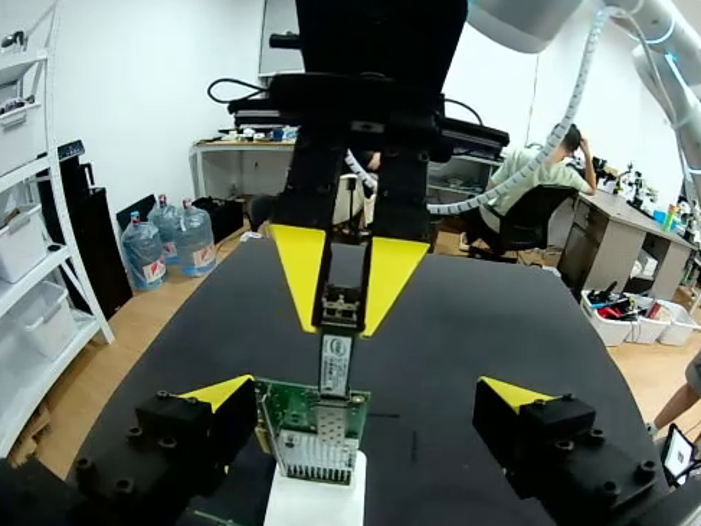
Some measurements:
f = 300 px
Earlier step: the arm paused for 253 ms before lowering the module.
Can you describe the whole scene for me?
A gripper with yellow-tipped fingers holds a slim metal module above a green circuit board with a metal bracket, which sits on a white stand on a dark table. Behind it is a bright room with white shelves and large water bottles on the left. A person sits at a cluttered desk on the right, near some white bins.

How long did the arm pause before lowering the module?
It paused for 253 ms.

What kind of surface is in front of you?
It is a dark, smooth tabletop.

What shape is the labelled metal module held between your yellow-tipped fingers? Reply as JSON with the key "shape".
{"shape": "long, thin rectangular block"}

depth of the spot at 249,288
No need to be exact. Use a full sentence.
By my estimate, the spot at 249,288 is 468 mm from the camera.

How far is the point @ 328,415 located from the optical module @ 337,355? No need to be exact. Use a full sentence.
Measured in 3D, the distance from the point @ 328,415 to the optical module @ 337,355 is 46 mm.

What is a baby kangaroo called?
A joey

